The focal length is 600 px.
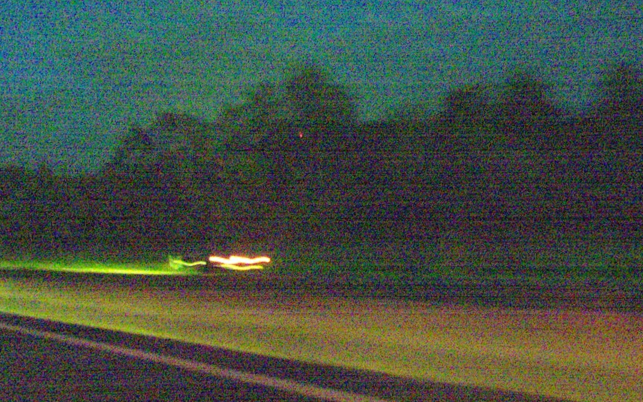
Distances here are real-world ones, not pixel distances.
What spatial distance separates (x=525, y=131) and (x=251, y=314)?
36125 millimetres

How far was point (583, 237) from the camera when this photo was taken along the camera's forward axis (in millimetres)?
29242

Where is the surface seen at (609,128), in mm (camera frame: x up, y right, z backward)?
(4511, 18404, -37600)

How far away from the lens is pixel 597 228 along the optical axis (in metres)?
29.2

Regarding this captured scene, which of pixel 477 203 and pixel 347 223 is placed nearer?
pixel 477 203

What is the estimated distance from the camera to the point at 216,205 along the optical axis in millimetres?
48852

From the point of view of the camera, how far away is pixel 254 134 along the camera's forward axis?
5212 centimetres

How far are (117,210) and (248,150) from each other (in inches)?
683

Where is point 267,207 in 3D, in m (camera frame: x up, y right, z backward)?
(-0.57, -4.32, -48.54)

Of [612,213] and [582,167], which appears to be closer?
[612,213]

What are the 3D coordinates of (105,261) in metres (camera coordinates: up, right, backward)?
(-6.15, -22.10, -62.70)

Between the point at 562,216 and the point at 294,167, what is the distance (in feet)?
87.3

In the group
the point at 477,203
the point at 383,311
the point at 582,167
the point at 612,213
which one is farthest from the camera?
the point at 582,167

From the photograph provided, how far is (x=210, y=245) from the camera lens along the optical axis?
49.3 metres

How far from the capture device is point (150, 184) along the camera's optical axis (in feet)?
217

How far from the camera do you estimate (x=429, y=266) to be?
32801mm

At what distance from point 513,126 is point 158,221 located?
32576 mm

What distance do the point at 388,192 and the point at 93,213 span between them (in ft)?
114

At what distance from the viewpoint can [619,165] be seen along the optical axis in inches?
1323

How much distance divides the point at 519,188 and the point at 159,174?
162ft

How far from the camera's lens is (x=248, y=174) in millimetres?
47144

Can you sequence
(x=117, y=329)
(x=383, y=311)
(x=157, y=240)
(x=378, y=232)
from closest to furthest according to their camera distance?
(x=383, y=311), (x=117, y=329), (x=378, y=232), (x=157, y=240)

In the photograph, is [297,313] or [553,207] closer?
[297,313]
